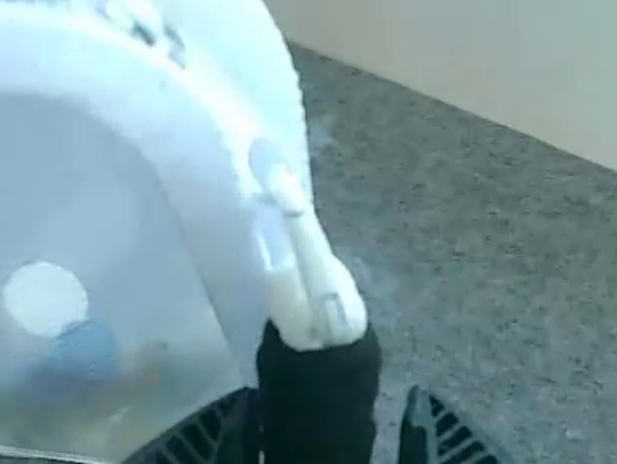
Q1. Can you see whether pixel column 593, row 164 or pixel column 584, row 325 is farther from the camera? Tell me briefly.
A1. Pixel column 593, row 164, I'd say.

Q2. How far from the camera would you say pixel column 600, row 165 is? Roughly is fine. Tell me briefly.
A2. The camera is 412 millimeters from pixel column 600, row 165.

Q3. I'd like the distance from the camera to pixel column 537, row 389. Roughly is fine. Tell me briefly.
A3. Close to 279 millimeters.

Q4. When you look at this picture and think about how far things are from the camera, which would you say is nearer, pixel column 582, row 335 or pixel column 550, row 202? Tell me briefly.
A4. Pixel column 582, row 335 is the nearer one.

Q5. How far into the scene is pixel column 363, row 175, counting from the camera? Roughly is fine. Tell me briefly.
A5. Its depth is about 402 millimeters.

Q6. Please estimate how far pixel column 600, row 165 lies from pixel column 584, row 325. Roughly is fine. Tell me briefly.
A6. Roughly 138 millimeters in a straight line.

